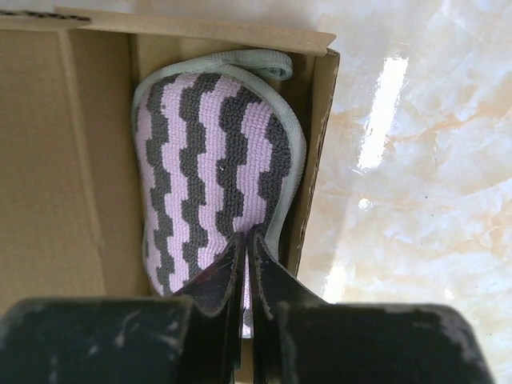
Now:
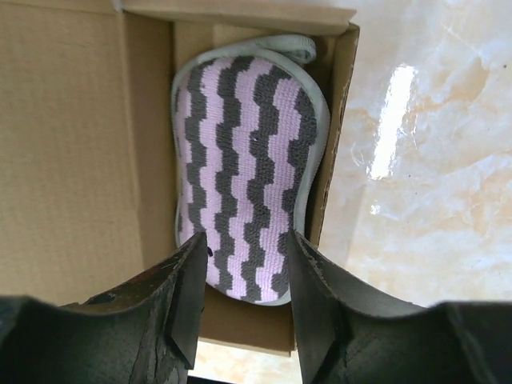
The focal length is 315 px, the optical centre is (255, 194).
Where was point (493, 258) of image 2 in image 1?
[509, 280]
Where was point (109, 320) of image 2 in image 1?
on the gripper
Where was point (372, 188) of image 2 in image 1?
[385, 209]
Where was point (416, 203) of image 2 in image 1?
[431, 225]
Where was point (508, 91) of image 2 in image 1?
out of view
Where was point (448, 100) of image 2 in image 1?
[473, 117]
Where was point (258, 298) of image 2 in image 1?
moved
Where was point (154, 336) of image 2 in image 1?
on the gripper
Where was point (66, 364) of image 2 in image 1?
on the gripper
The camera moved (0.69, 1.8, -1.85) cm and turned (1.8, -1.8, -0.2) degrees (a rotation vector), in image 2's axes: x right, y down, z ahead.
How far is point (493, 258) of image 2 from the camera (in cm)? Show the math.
In image 1: (509, 280)
Lens distortion: small
With the camera's turn undone = (509, 280) rotated by (-1.8, 1.8, 0.2) degrees = (528, 294)
Parallax in y = 294 - 258 = 36 px
Pixels from centre = 294 - 194 = 100 px
Depth = (focal length * move down - pixels from centre * move ahead) / parallax = (315 * 1.8 - 100 * (-1.85)) / 36 = (567 - (-185)) / 36 = 752 / 36 = 20.9 cm
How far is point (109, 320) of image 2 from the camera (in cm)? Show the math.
In image 1: it moves with the camera, so can't triangulate
Estimated depth ~ 5.2 cm
